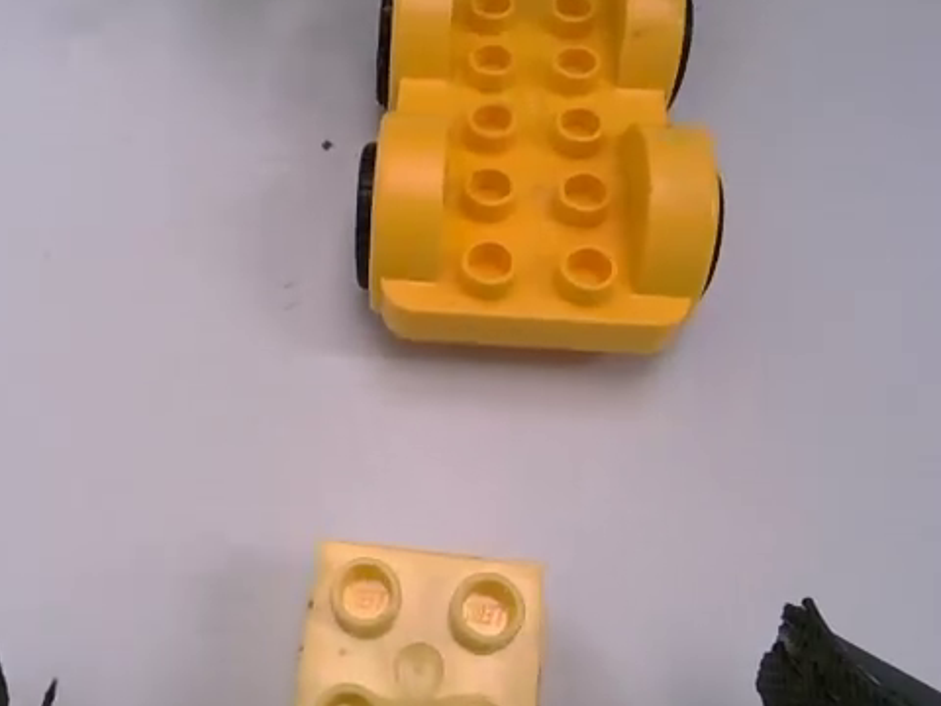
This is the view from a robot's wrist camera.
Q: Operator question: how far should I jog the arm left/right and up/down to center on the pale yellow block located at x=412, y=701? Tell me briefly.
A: 0.5 cm right and 0.7 cm down in the tool frame.
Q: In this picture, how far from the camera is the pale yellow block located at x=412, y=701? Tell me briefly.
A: Roughly 9.9 cm.
